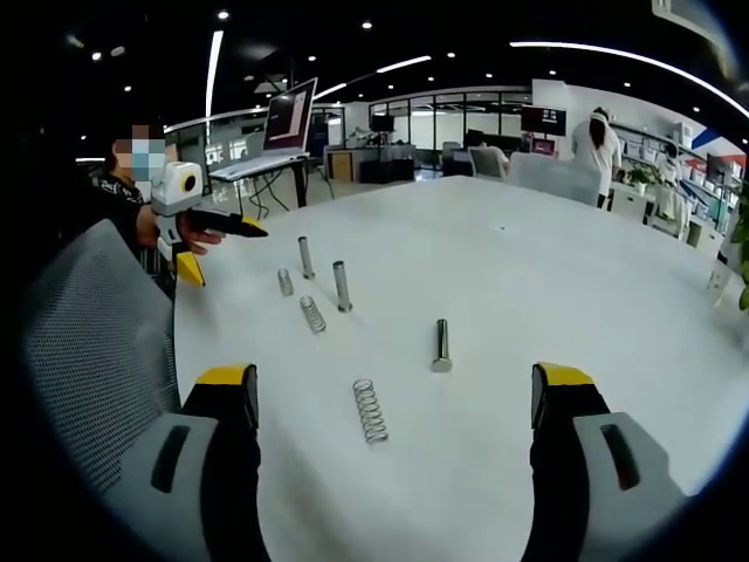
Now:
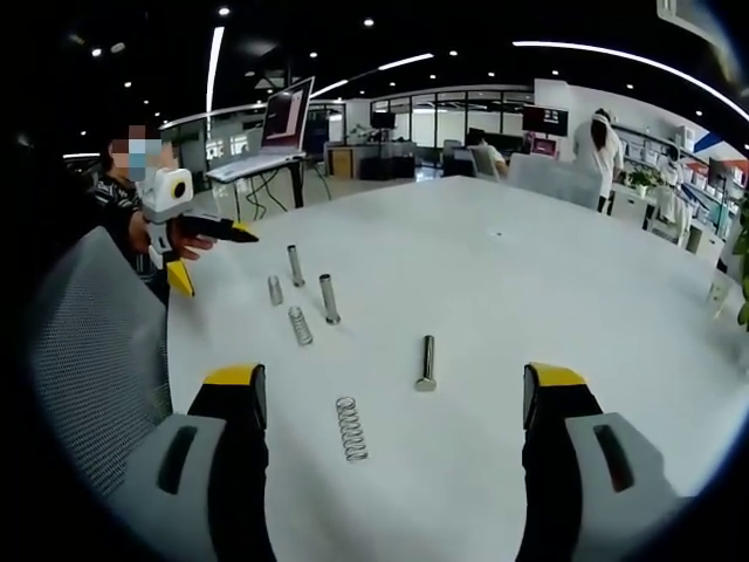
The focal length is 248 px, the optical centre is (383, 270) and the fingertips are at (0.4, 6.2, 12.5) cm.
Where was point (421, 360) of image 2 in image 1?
[436, 342]
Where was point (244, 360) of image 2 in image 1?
[249, 352]
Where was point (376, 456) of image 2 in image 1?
[394, 438]
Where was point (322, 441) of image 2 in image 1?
[337, 427]
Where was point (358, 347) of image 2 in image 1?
[371, 333]
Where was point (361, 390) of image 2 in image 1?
[377, 373]
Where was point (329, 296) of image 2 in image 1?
[342, 284]
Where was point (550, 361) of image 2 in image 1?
[557, 359]
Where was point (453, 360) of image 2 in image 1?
[465, 345]
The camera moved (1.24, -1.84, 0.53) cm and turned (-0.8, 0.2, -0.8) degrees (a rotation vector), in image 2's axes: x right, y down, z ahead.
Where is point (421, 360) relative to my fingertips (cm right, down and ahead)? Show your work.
Same point in image 1: (436, 342)
Lens distortion: too large to triangulate
Depth by eye ≈ 23.3 cm
Right of the camera ≈ 3.7 cm
Down from the camera ≈ 9.0 cm
Offset = (right, down, depth) - fingertips = (3.7, 9.0, 23.3) - (0.4, 6.2, 12.5) = (3.3, 2.8, 10.8) cm
Between the fingers? no
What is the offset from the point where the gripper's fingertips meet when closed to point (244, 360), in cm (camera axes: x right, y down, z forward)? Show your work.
Same point in image 1: (249, 352)
Lens distortion: too large to triangulate
Depth by eye ≈ 22.5 cm
Right of the camera ≈ -15.1 cm
Down from the camera ≈ 9.7 cm
Offset = (right, down, depth) - fingertips = (-15.1, 9.7, 22.5) - (0.4, 6.2, 12.5) = (-15.5, 3.5, 10.0) cm
Between the fingers? no
